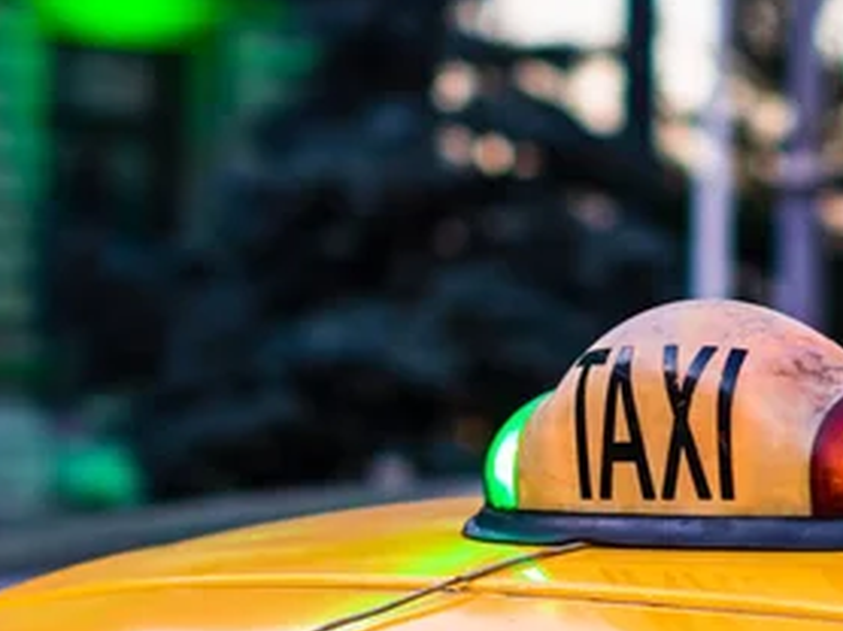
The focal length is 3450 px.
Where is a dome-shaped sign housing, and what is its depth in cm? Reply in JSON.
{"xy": [735, 447], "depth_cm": 208.5}
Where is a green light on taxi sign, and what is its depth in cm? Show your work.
Pixel: (507, 456)
Opposite edges: (492, 505), (544, 392)
Span in pixels = √((544 - 492)² + (505 - 392)²) = 124 px
True span ≈ 8.1 cm
Distance = focal length · true span / span in pixels = 3450 · 8.1 / 124 = 225.4 cm
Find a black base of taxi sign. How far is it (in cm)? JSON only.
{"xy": [738, 529], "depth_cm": 208.3}
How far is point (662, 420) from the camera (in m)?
2.106
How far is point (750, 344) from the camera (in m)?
2.101
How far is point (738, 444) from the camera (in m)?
2.084
